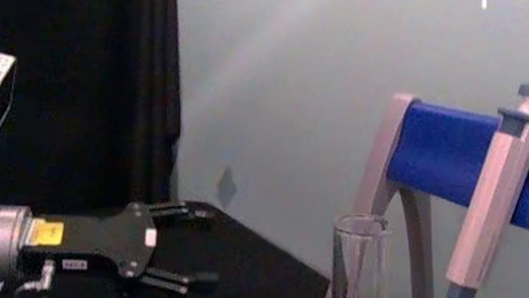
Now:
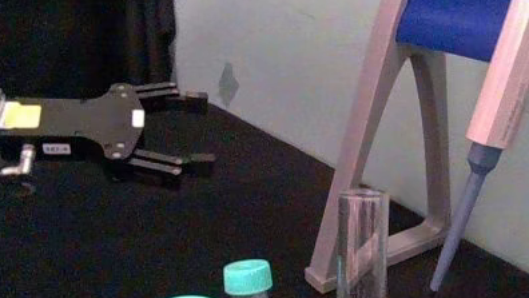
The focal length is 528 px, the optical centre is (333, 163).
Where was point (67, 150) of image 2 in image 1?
[84, 266]
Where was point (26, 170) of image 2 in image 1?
[46, 285]
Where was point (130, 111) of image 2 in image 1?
[143, 230]
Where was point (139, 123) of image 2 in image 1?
[151, 242]
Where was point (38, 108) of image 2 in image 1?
[60, 226]
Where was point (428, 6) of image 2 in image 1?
[415, 151]
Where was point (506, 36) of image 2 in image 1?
[481, 192]
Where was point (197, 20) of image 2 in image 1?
[201, 127]
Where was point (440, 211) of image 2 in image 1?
out of view
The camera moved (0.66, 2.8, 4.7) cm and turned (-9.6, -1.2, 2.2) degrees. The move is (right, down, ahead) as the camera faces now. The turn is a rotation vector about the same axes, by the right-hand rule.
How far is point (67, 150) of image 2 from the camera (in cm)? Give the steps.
In image 1: (84, 266)
Lens distortion: small
Corrected for the turn = (84, 266) rotated by (9.6, 1.2, -2.2) degrees = (104, 185)
Disparity in x = 104 - 67 = 37 px
Pixels from centre = 104 - 333 = -229 px
Depth = (focal length * move right - pixels from centre * move ahead) / disparity = (528 * 0.66 - (-229) * 4.7) / 37 = (348.48 - (-1076.3)) / 37 = 1424.78 / 37 = 38.5 cm
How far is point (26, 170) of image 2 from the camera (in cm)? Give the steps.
In image 1: (46, 285)
Lens distortion: small
Corrected for the turn = (46, 285) rotated by (9.6, 1.2, -2.2) degrees = (70, 204)
Disparity in x = 70 - 26 = 44 px
Pixels from centre = 70 - 333 = -263 px
Depth = (focal length * move right - pixels from centre * move ahead) / disparity = (528 * 0.66 - (-263) * 4.7) / 44 = (348.48 - (-1236.1)) / 44 = 1584.58 / 44 = 36.0 cm
